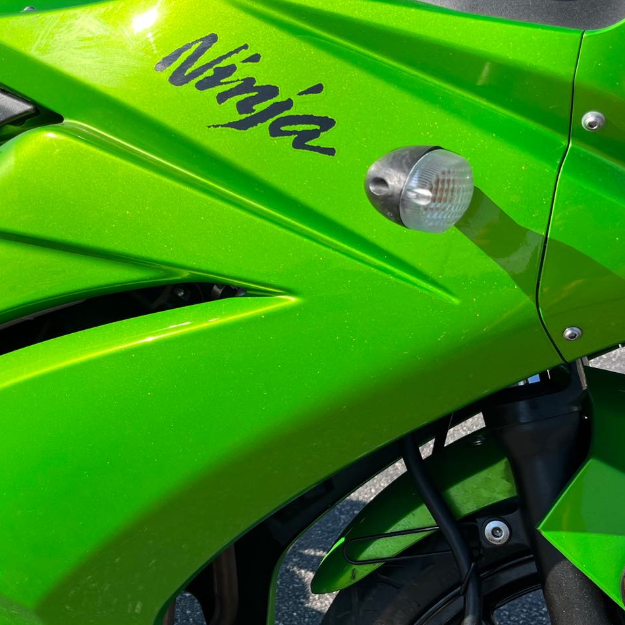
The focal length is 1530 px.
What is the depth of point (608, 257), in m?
1.099
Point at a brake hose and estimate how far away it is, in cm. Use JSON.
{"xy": [464, 567], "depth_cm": 125.7}
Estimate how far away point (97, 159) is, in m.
1.216
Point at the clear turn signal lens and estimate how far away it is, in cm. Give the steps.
Location: (436, 192)
Opposite edges: (415, 230), (458, 155)
Apparent size = √((458 − 415)² + (230 − 155)²) = 86 px
Real size ≈ 6.2 cm
Depth = focal length × real size / apparent size = 1530 × 6.2 / 86 = 110.3 cm
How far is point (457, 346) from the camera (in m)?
1.131
